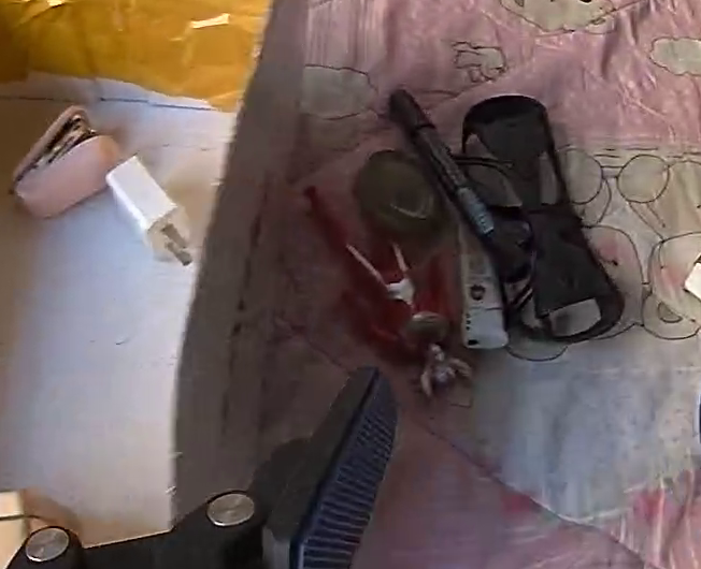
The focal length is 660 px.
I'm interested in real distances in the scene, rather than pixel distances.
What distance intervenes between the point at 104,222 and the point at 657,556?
1.017 feet

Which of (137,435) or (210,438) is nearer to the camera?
(210,438)

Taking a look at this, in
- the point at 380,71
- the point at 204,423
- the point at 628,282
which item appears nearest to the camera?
the point at 204,423

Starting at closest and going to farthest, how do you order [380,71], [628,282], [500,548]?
[500,548], [628,282], [380,71]

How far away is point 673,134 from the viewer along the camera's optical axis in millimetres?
369

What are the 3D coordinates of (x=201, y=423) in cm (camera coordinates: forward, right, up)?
(17.9, -4.3, -3.8)

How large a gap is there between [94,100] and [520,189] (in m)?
0.256

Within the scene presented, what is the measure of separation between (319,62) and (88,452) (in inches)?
10.14

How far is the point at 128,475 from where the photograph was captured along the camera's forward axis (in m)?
0.272

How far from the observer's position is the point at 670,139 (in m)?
0.368

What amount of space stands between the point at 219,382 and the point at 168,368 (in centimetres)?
10.5

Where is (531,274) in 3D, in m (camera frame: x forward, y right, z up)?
(0.300, 0.084, 0.004)

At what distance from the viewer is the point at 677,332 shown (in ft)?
0.996

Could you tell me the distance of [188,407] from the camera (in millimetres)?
166

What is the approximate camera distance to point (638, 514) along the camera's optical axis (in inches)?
10.24

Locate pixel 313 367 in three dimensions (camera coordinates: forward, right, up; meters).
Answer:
(0.297, -0.018, -0.037)

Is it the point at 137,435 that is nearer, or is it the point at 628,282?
the point at 137,435

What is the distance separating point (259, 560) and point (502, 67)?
37.3 centimetres

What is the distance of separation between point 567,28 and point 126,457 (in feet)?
1.248

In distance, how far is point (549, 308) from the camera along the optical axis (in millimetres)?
290

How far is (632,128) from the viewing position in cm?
37.1

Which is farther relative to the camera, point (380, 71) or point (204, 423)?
point (380, 71)

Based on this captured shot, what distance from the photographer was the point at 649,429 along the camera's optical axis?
0.279 metres
